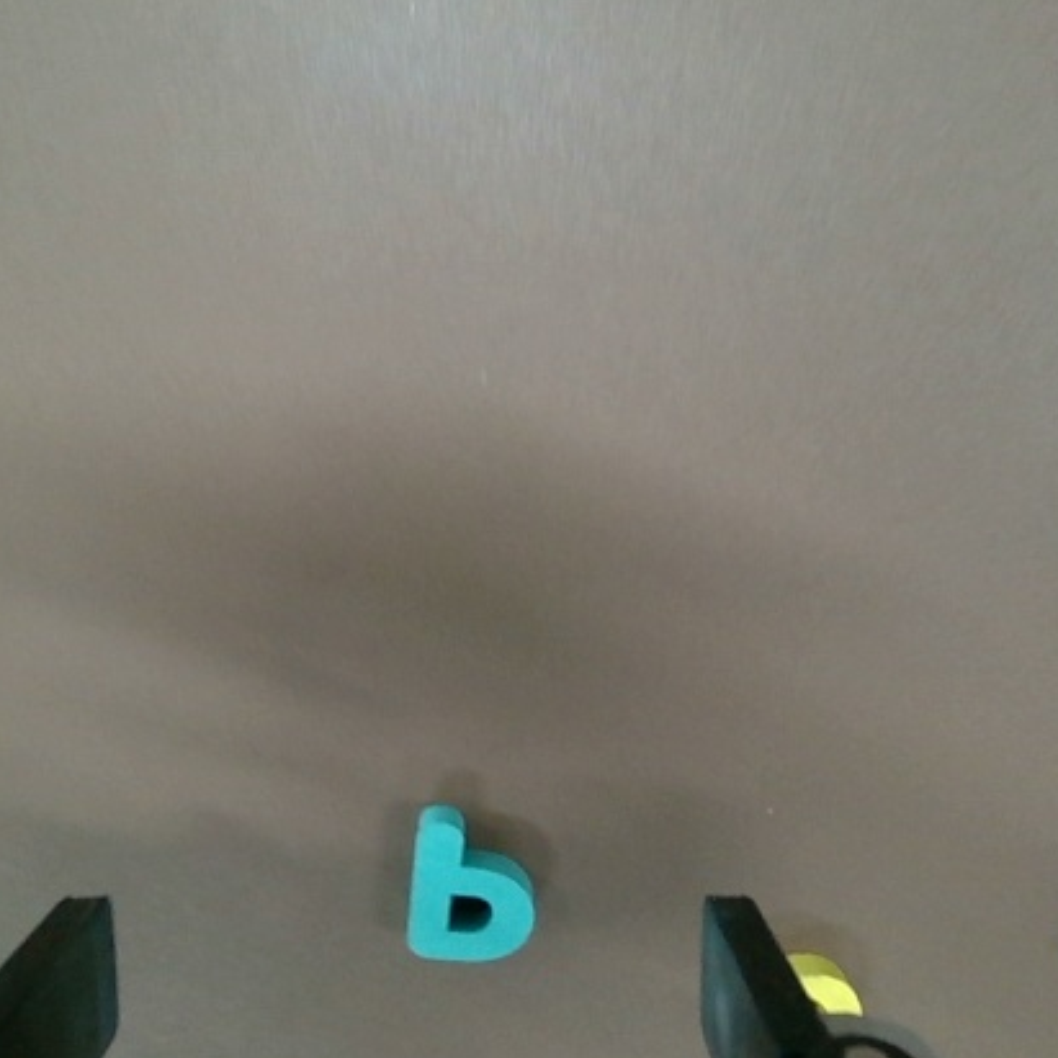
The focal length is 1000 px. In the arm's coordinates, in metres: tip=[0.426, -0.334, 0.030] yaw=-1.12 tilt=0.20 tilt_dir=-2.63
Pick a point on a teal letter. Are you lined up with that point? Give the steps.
Teal letter: pixel (469, 897)
Spot straight below the gripper: (419, 795)
Gap right in the picture ≈ 0.009 m
Gap up in the picture ≈ -0.025 m
Picture right, in the arm's axes = (cos(yaw), sin(yaw)) = (cos(-1.12), sin(-1.12)) = (0.436, -0.900)
Picture up, in the arm's axes = (-sin(yaw), cos(yaw)) = (0.900, 0.436)
Move = gap right * picture right + gap up * picture up = 0.009 * (0.436, -0.900) + (-0.025) * (0.900, 0.436) = (-0.019, -0.019) m
New position = tip + move = (0.426, -0.334) + (-0.019, -0.019) = (0.407, -0.353) m
Distance to move = sqrt((-0.019)^2 + (-0.019)^2) = 0.027 m
Lined up (within 0.02 m)? 0.027 >= 0.02, so no
